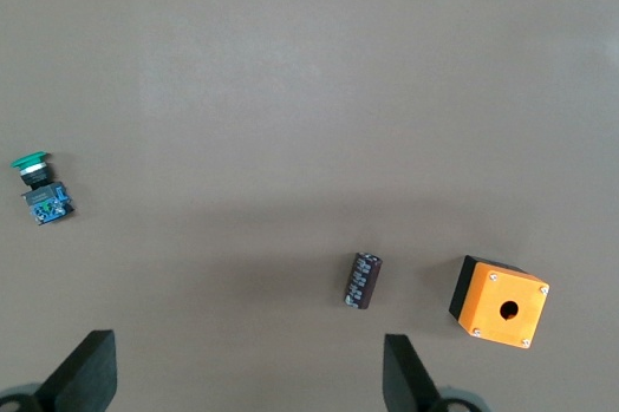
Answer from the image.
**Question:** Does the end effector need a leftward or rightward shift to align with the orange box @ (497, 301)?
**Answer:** Right.

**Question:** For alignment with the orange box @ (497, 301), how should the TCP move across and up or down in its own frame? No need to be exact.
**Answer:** 25 centimetres to the right, 11 centimetres down.

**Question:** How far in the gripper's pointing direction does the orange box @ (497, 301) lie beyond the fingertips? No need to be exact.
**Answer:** 32 centimetres.

